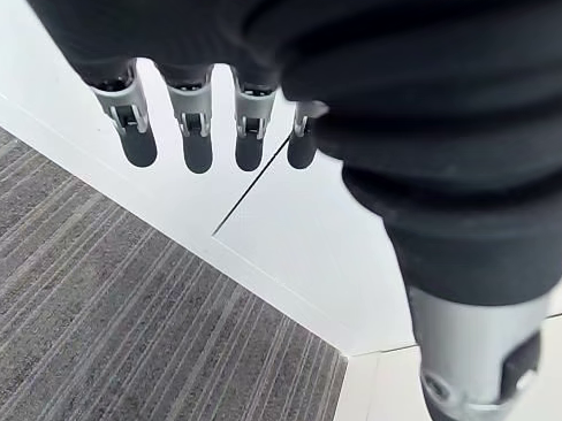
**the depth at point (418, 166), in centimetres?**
6.0 cm.

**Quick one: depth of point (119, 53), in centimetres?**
8.3 cm.

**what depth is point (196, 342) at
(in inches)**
24.0 in.

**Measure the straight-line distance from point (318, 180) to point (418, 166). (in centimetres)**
31.6 cm.

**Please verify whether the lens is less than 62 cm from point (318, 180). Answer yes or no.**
Yes.

